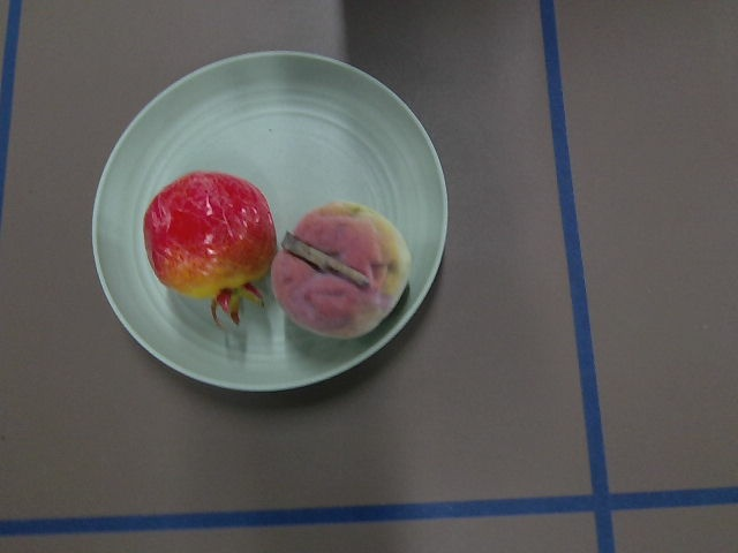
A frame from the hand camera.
Input: How far away from the viewer does the surface at (281, 433) sit?
Output: About 34.5 centimetres from the camera.
Input: Tell me the distance from the camera to the surface at (10, 61).
Output: Depth: 40.2 centimetres.
Input: Say the depth of the surface at (669, 388).
Output: It's about 33.9 centimetres away.
Input: Need depth of the surface at (103, 136) from the camera.
Output: 38.7 centimetres, roughly.
Input: 80 centimetres — is the surface at (319, 449) closer than that to the camera?
Output: yes
Input: Need depth of the surface at (639, 211) from the camera.
Output: Somewhere near 36.0 centimetres.
